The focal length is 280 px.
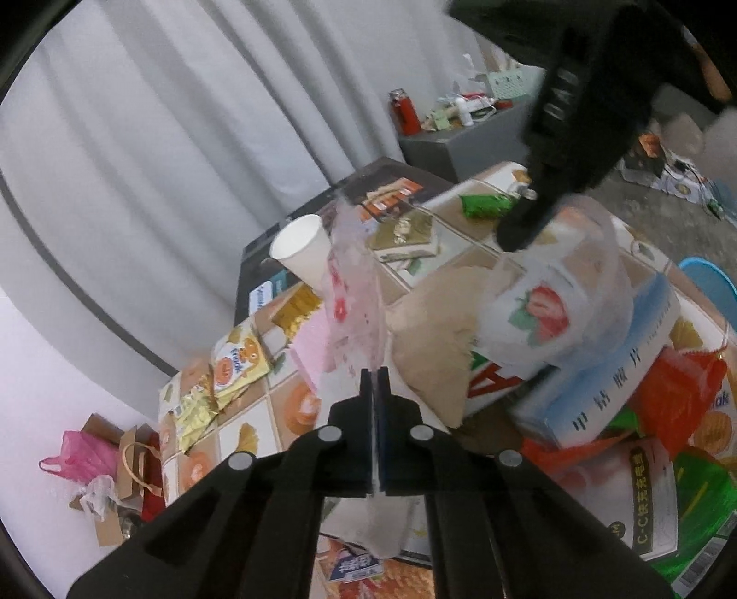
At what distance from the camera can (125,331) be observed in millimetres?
843

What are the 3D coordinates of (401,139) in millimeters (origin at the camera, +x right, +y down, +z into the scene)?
(122, -645, 925)

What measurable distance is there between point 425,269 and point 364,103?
840mm

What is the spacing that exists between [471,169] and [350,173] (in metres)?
0.410

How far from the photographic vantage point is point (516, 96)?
2.582 feet

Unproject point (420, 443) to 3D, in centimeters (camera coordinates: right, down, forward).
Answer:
(1.4, 3.7, 7.2)

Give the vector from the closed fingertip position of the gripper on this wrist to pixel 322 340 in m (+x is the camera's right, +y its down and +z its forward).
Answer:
(-0.049, -0.003, 0.167)

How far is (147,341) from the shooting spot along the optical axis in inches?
35.76

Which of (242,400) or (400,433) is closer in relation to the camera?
(400,433)

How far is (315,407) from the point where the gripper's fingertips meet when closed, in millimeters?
158

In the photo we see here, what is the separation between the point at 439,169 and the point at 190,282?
3.155 feet

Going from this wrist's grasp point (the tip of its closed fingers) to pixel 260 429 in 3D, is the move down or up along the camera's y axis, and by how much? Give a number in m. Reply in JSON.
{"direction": "down", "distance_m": 0.097}

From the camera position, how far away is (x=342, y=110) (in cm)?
77.2

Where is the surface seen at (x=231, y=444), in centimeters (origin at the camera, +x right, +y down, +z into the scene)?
(-16.1, 15.7, 28.0)

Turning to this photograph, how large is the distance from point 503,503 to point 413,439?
32 millimetres

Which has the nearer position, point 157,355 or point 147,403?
point 147,403

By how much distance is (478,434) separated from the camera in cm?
18.2

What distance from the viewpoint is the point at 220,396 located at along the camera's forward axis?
31.6 centimetres

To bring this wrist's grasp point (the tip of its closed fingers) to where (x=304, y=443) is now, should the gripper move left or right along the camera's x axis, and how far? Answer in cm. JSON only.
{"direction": "left", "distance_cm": 1.8}

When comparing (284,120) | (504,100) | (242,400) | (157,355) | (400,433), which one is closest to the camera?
(400,433)

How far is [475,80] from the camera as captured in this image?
787mm

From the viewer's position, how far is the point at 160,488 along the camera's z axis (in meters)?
0.621

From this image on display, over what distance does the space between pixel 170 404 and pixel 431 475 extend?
51.8 centimetres

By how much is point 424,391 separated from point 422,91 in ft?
4.013

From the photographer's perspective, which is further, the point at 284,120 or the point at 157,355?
the point at 157,355

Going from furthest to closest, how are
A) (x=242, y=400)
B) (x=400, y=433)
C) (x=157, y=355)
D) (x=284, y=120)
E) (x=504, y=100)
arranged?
1. (x=157, y=355)
2. (x=504, y=100)
3. (x=284, y=120)
4. (x=242, y=400)
5. (x=400, y=433)

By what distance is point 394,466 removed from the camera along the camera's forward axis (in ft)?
0.223
